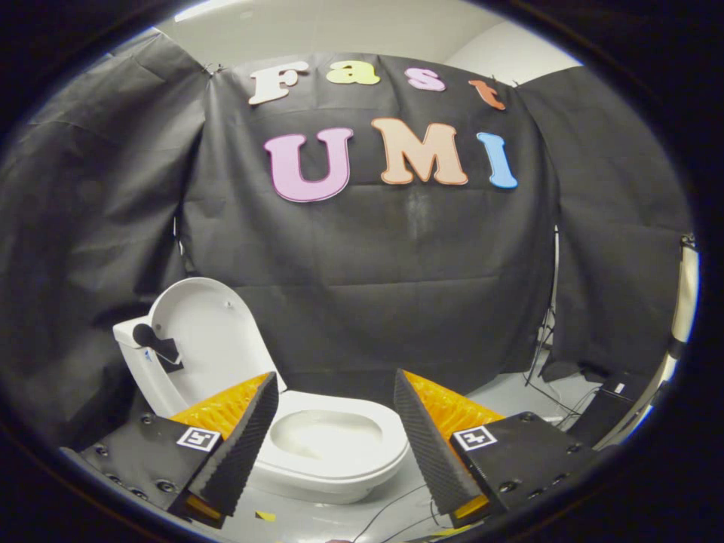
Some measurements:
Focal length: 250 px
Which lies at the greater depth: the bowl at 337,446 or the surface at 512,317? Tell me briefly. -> The surface at 512,317.
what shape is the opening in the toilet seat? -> Oval
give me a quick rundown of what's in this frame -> A white toilet with its lid up sits on a light floor in front of black fabric backdrops. Colorful letters on the backdrop spell "Fast UMI". Two gripper fingers with orange inserts and black-and-white square markers reach in from the bottom.
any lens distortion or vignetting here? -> Yes, strong fisheye distortion with black corners
